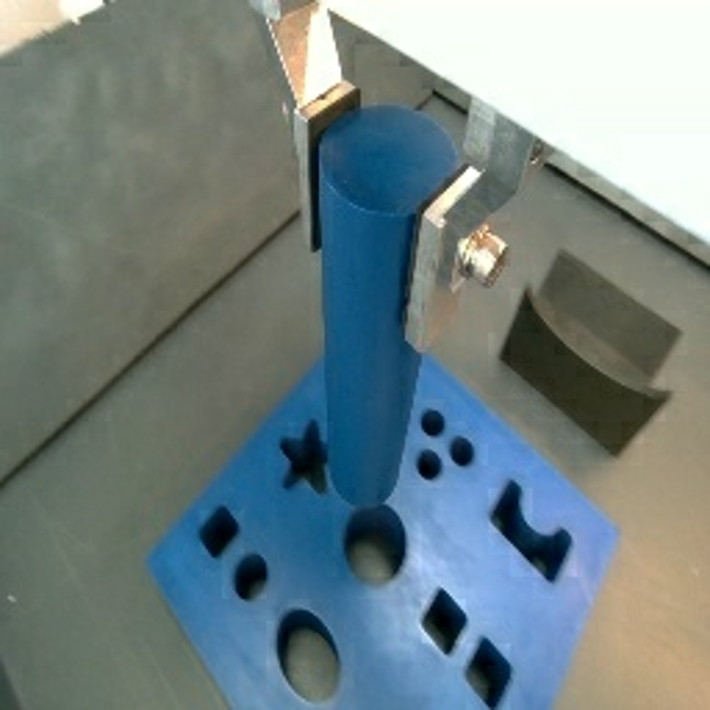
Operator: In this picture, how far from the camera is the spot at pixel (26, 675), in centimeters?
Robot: Around 29.4 cm.
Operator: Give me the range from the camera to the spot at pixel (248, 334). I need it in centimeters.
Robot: 42.2 cm from the camera.
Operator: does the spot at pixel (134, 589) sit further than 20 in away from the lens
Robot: no
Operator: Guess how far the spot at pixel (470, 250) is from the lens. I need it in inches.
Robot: 4.7 in.
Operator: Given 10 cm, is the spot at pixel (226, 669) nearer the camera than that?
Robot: no
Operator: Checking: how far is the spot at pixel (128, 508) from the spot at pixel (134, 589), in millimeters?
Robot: It's about 49 mm.
